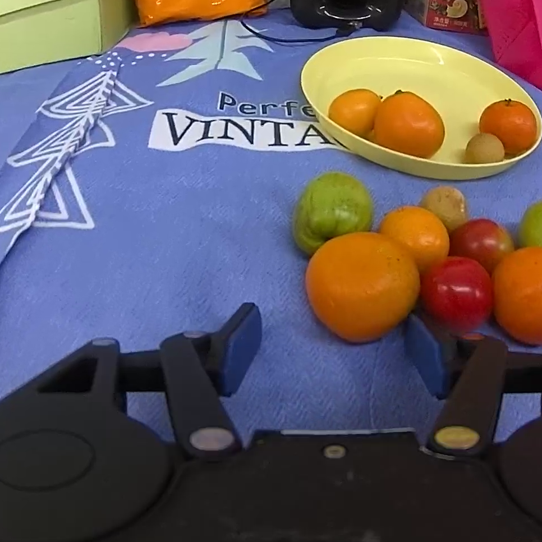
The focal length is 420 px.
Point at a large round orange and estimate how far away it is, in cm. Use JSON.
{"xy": [362, 279], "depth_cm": 14.8}
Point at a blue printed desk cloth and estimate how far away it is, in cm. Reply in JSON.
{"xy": [47, 208], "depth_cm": 19.1}
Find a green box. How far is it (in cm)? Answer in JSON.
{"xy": [69, 13], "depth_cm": 30.6}
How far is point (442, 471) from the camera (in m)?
0.053
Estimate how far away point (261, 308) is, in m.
0.166
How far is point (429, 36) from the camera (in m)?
0.410
